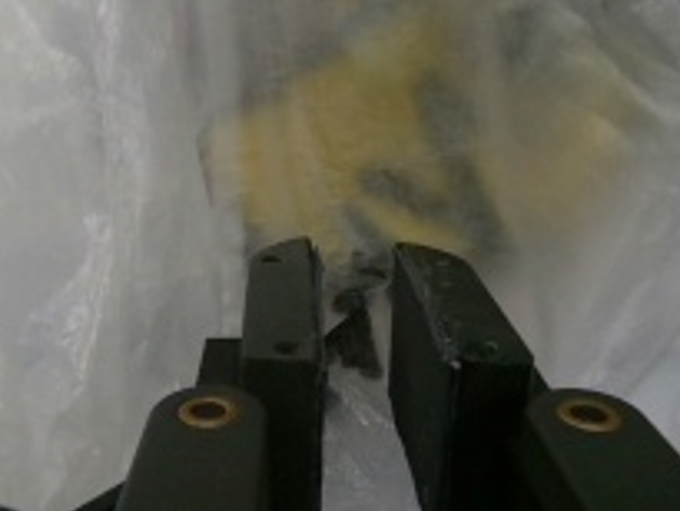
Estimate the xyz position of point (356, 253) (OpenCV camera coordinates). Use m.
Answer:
(0.002, 0.000, 0.119)

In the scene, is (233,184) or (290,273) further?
(233,184)

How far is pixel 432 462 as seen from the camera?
7.9 centimetres

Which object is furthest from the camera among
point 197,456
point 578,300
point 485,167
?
point 485,167

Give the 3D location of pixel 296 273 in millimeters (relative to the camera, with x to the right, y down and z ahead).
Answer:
(-6, 3, 96)

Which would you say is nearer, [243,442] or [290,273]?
[243,442]

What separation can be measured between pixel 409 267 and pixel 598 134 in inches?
2.88

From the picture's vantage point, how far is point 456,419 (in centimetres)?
7.5

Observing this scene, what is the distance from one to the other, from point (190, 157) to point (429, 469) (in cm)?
7.4

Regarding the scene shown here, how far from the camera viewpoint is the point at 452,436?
0.246ft

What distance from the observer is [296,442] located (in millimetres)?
75

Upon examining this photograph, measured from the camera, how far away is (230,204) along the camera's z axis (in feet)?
0.409

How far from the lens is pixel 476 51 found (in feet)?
0.542

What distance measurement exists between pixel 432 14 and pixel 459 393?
11.6 centimetres

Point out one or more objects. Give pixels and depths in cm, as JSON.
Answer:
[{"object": "yellow packet", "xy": [409, 144], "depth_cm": 14.8}]

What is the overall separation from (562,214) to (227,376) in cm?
8.2

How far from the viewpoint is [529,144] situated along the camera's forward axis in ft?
0.500

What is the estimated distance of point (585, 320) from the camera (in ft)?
0.403
